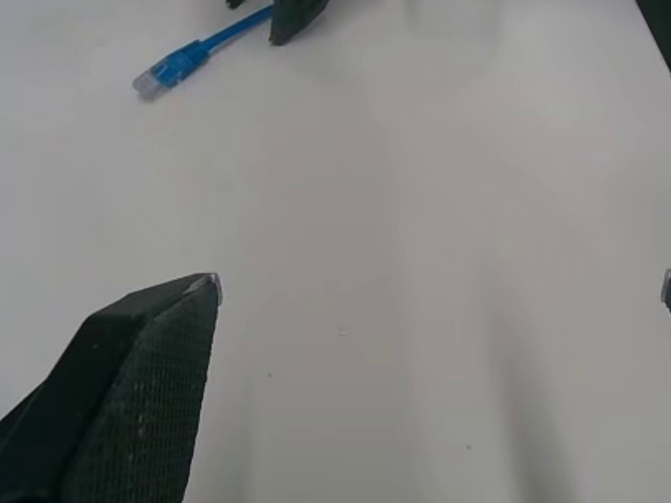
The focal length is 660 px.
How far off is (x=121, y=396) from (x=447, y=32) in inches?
11.51

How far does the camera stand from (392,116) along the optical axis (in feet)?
0.941

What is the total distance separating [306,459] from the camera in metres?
0.189

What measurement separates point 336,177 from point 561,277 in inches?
3.89

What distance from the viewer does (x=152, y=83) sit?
0.316 m

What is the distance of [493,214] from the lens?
241 millimetres

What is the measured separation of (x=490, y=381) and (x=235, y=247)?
10.8 centimetres

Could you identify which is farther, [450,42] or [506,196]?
[450,42]

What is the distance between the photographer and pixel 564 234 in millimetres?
229

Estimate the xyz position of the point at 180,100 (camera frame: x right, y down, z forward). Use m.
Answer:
(-0.073, -0.072, 0.315)

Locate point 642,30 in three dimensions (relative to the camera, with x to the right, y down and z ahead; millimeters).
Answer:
(150, -108, 305)

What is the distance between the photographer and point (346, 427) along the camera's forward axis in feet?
0.636

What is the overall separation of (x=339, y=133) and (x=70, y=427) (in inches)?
9.16

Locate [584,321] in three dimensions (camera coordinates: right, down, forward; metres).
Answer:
(0.080, 0.023, 0.204)

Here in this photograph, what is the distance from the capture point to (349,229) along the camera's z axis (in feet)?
0.811

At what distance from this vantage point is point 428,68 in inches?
12.02

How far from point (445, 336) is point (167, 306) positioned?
13.6 cm

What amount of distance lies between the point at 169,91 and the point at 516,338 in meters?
0.208

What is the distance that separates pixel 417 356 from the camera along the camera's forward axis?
20.6cm

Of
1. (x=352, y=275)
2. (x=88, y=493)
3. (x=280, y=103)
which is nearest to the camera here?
(x=88, y=493)

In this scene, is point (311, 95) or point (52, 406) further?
point (311, 95)

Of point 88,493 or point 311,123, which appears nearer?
point 88,493

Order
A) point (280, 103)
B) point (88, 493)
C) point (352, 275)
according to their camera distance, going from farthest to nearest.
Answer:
1. point (280, 103)
2. point (352, 275)
3. point (88, 493)
